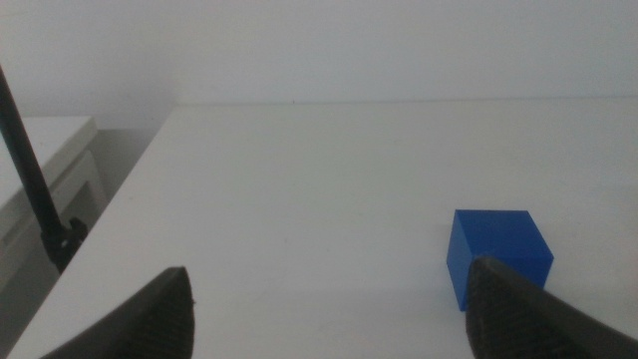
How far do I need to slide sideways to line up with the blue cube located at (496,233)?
0.11 m right

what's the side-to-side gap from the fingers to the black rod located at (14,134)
0.27 m left

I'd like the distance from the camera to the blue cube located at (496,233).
approx. 0.30 m

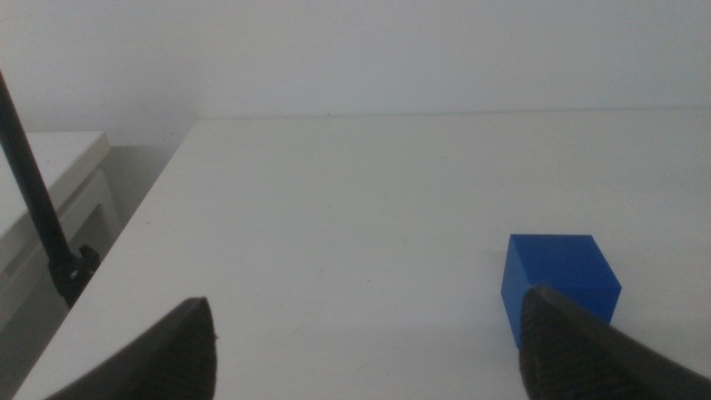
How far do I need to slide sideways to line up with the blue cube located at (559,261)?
0.12 m right

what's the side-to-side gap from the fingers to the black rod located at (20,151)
0.27 m left

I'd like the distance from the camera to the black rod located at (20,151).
approx. 0.41 m

